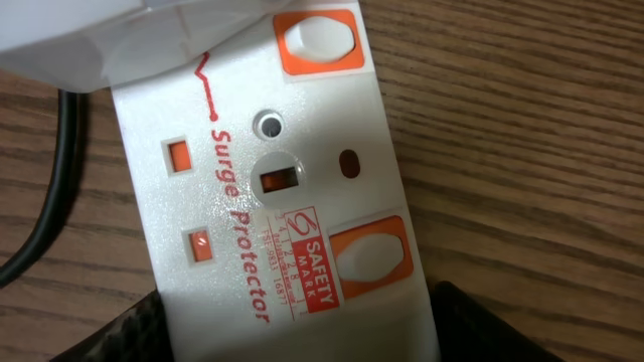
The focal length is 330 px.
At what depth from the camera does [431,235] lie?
0.10 meters

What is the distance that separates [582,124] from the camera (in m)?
0.10

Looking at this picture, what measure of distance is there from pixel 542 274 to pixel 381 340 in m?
0.06

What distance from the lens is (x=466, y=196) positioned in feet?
0.34

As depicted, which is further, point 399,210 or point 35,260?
point 35,260

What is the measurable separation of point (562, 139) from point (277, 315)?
0.10 meters

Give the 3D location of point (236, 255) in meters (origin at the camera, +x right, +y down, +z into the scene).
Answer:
(-0.019, 0.018, 0.075)

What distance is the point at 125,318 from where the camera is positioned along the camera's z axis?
0.07 m

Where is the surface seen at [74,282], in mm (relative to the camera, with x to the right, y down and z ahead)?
(-79, 33, 104)

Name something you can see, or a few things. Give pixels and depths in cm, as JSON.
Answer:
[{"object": "black charger", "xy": [55, 172], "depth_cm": 10.2}, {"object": "socket", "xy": [292, 201], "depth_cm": 7.7}]

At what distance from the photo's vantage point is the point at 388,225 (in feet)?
0.26

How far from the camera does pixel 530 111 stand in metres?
0.10

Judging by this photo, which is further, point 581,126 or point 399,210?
point 581,126

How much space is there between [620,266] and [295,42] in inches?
4.71

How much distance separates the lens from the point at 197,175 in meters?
0.08

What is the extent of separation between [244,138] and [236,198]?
14 millimetres

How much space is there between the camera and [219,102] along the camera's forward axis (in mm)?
77

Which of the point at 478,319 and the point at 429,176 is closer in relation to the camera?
the point at 478,319
